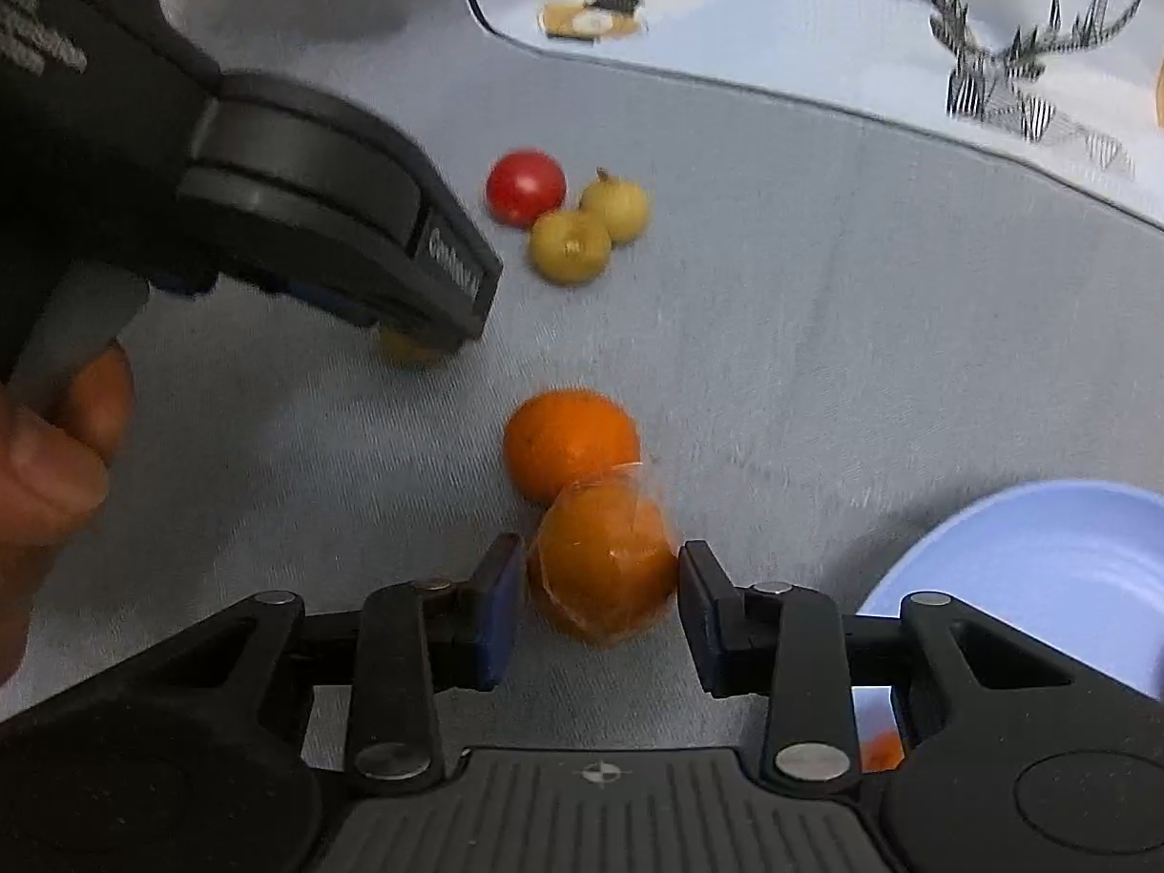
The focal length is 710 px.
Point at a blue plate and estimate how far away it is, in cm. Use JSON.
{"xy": [1089, 559], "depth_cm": 18.4}
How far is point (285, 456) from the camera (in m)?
0.217
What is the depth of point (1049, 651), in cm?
7.1
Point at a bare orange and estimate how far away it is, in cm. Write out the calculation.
Position in the image: (571, 443)
Edge pixels: (506, 469), (625, 409)
Size in pixels = sqrt((625 - 506)**2 + (469 - 409)**2) = 133 px
True size ~ 3.7 cm
Depth = focal length * true size / size in pixels = 710 * 3.7 / 133 = 19.8 cm
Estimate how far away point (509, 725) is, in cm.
17.1
